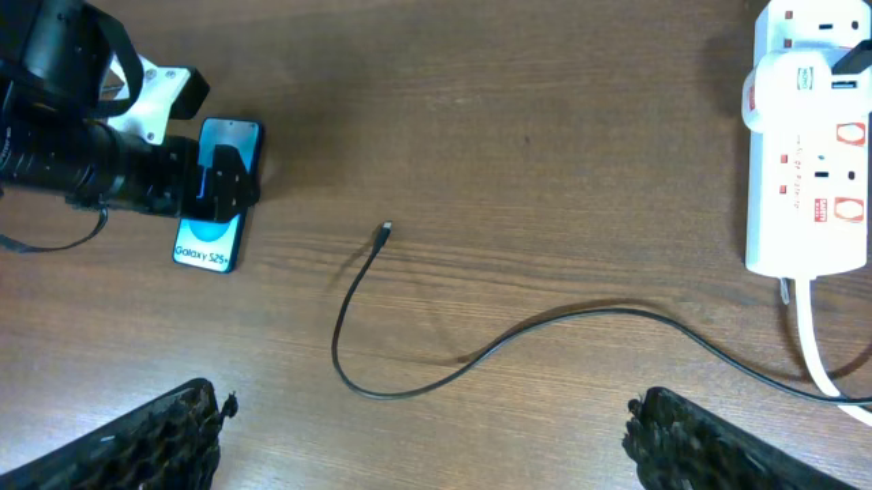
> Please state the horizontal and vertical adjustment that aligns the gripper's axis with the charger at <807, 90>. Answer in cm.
right: 24.3 centimetres and up: 4.4 centimetres
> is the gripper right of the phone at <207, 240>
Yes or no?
yes
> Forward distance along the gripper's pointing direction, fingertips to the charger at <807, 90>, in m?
0.231 metres
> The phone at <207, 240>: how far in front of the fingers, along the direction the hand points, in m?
0.337 metres
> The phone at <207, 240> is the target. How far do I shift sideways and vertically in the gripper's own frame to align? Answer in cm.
left: 23.1 centimetres and down: 11.2 centimetres
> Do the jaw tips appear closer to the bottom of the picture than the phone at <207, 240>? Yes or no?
yes
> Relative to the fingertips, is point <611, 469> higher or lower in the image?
lower
